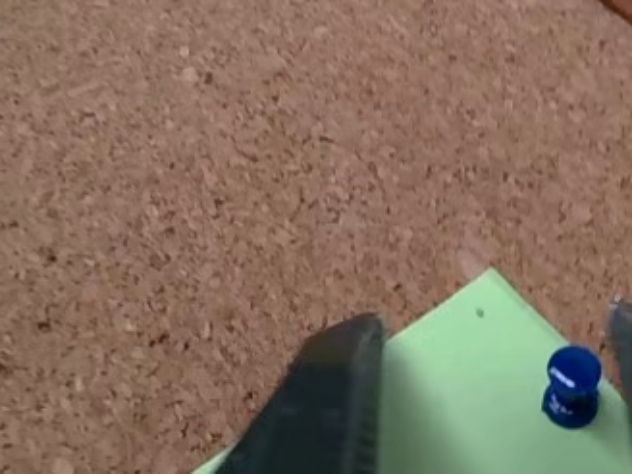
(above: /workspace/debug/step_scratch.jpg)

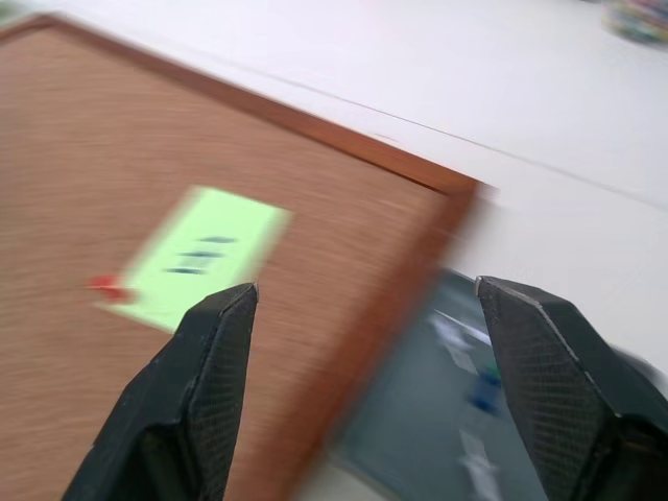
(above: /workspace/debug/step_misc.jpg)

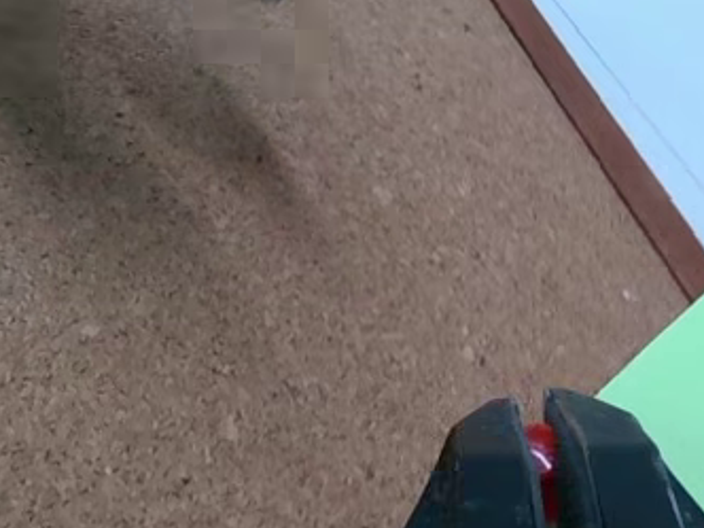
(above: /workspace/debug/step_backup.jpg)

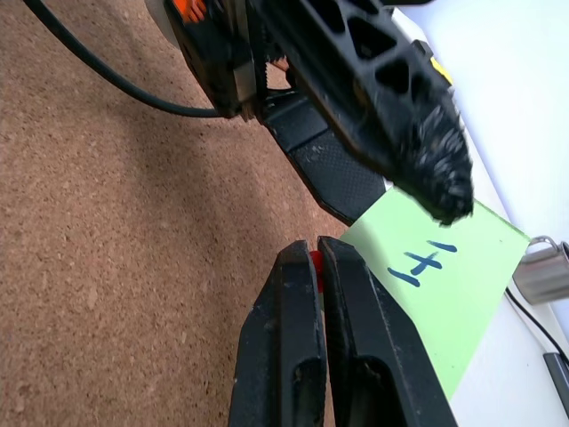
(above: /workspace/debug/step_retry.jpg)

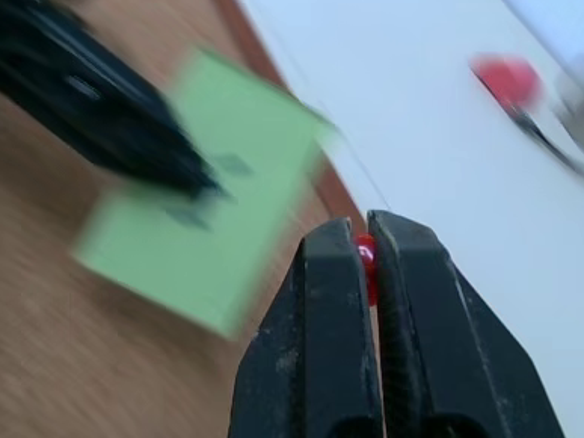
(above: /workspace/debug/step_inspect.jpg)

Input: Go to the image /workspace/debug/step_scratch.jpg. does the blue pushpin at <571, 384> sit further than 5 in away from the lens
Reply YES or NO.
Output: NO
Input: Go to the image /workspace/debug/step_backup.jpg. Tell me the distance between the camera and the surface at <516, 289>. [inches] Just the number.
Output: 8.6
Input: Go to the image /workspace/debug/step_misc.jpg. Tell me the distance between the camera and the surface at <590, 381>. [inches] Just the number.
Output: 2.4
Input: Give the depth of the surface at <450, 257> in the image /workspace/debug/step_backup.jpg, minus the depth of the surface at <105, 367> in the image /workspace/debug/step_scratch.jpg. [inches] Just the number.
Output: 4.2
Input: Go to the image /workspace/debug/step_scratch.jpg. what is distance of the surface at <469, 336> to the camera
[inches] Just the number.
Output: 4.3
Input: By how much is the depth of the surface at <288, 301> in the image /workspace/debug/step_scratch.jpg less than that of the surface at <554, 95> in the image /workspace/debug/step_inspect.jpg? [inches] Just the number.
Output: 19.1
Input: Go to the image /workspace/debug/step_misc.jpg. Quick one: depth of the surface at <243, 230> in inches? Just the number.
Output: 7.6
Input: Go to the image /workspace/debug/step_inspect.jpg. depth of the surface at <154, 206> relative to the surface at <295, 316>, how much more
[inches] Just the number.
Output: 3.8
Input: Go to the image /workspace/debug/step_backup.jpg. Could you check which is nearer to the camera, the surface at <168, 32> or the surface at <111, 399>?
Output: surface at <111, 399>
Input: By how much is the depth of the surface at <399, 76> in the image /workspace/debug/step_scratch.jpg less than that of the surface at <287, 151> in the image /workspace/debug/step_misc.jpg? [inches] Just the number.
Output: 3.4
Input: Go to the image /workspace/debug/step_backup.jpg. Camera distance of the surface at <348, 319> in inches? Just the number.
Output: 7.8
